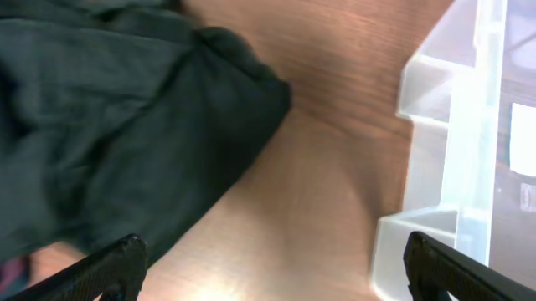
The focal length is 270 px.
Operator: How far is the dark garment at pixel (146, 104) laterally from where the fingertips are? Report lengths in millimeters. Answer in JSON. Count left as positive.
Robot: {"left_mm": 92}
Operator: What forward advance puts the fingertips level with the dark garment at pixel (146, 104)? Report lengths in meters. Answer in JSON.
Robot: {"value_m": 0.126}
